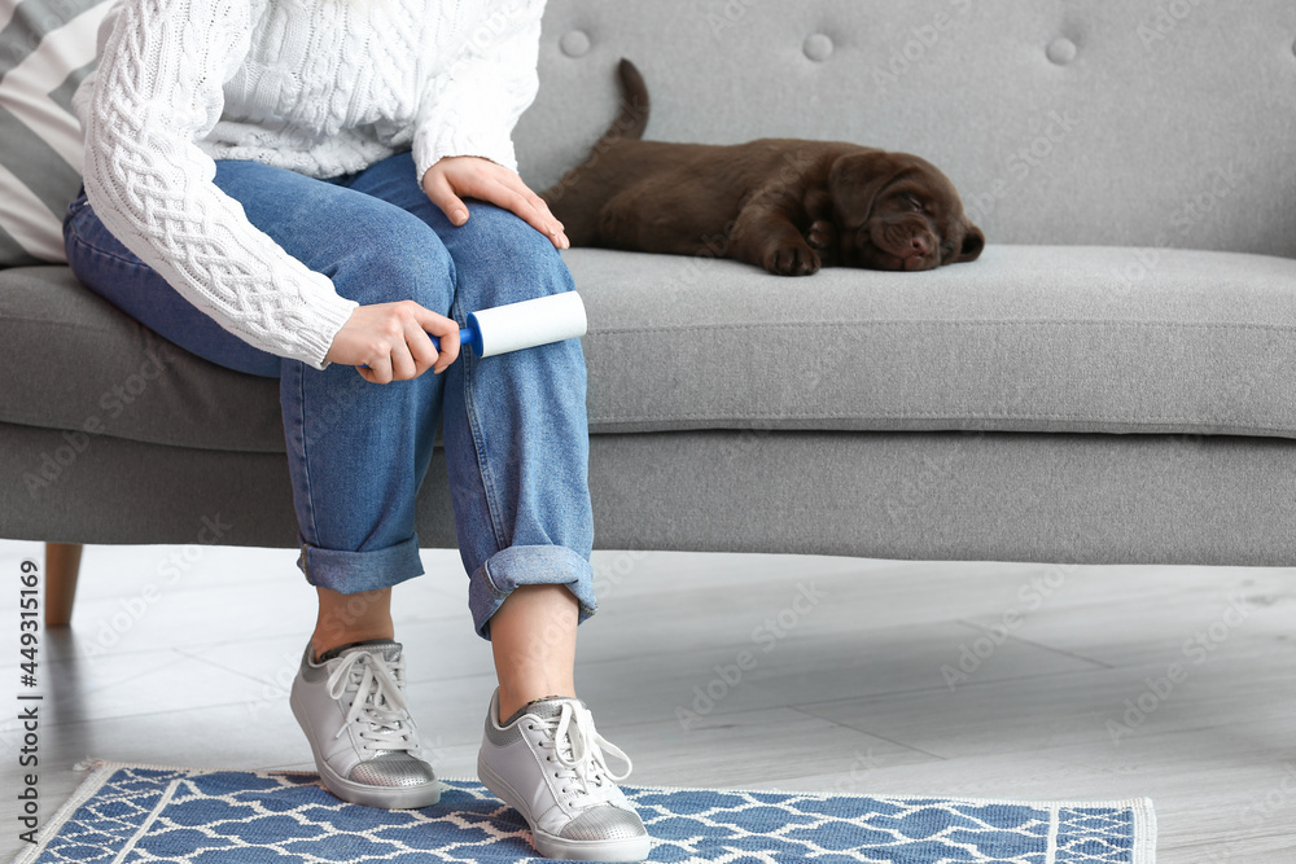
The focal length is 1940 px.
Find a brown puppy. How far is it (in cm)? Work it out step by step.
Position in the image: (762, 200)
Edge pixels: (544, 192), (984, 235)
Size in the image = sqrt((984 - 544)**2 + (235 - 192)**2) = 442 px
Real size ~ 52.1 cm
Depth = focal length * real size / size in the image = 1940 * 52.1 / 442 = 228.7 cm
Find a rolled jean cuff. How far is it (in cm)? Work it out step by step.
Position in the image: (359, 566)
Edge pixels: (301, 569), (421, 564)
Size in the image = sqrt((421 - 301)**2 + (569 - 564)**2) = 120 px
Real size ~ 10.9 cm
Depth = focal length * real size / size in the image = 1940 * 10.9 / 120 = 176.2 cm
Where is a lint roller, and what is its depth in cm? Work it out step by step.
Position in the image: (522, 324)
Edge pixels: (433, 343), (583, 311)
Size in the image = sqrt((583 - 433)**2 + (343 - 311)**2) = 153 px
Real size ~ 13.4 cm
Depth = focal length * real size / size in the image = 1940 * 13.4 / 153 = 169.9 cm
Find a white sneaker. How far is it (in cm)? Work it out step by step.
Position in the image: (363, 727)
Edge pixels: (309, 644), (402, 808)
Size in the image = sqrt((402 - 309)**2 + (808 - 644)**2) = 189 px
Real size ~ 17.4 cm
Depth = focal length * real size / size in the image = 1940 * 17.4 / 189 = 178.6 cm
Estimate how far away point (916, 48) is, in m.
2.563
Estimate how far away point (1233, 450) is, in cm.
191.6
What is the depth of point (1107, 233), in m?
2.515
